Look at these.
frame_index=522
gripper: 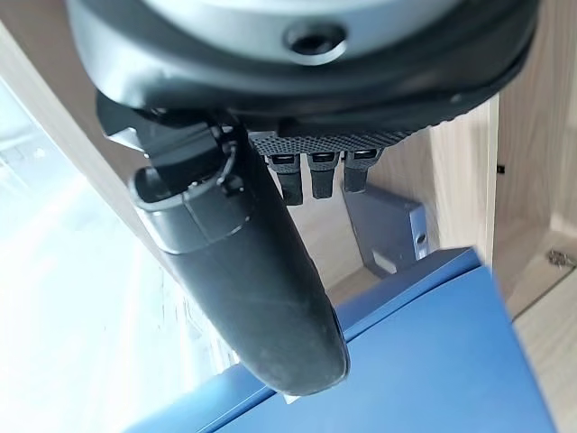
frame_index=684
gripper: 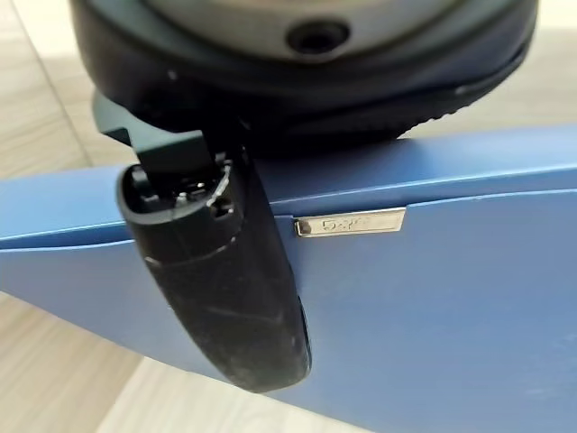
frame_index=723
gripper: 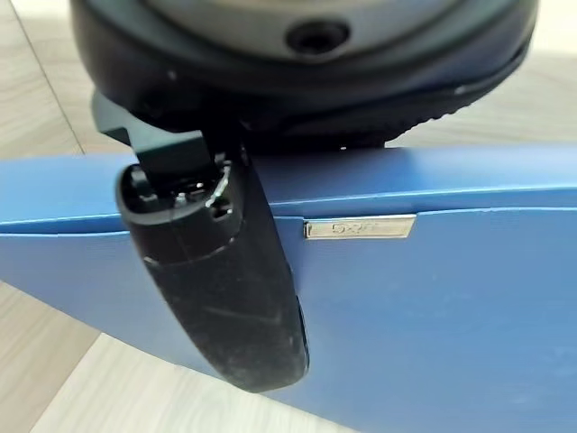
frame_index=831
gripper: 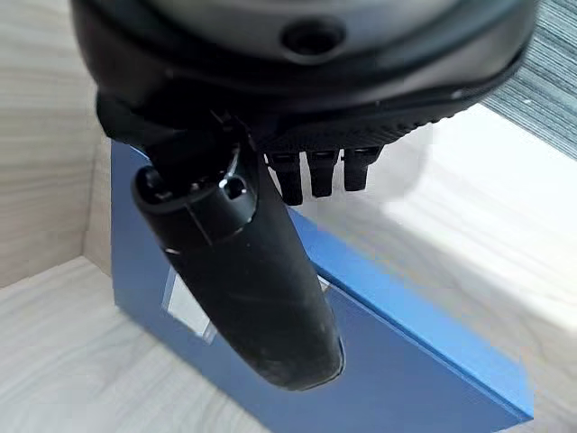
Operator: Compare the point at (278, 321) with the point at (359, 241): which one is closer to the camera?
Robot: The point at (278, 321)
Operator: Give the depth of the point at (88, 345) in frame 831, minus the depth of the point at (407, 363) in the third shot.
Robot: 154 mm
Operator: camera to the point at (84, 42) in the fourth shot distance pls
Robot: 47 mm
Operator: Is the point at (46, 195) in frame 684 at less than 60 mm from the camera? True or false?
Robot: False
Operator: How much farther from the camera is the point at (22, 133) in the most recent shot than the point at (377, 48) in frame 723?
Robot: 178 mm
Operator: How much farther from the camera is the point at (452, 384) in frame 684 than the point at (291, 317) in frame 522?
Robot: 71 mm
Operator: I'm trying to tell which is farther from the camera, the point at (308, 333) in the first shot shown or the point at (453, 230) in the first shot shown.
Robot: The point at (453, 230) in the first shot shown
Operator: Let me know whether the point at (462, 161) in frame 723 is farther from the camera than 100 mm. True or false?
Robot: False
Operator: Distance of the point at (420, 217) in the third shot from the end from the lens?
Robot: 79 mm
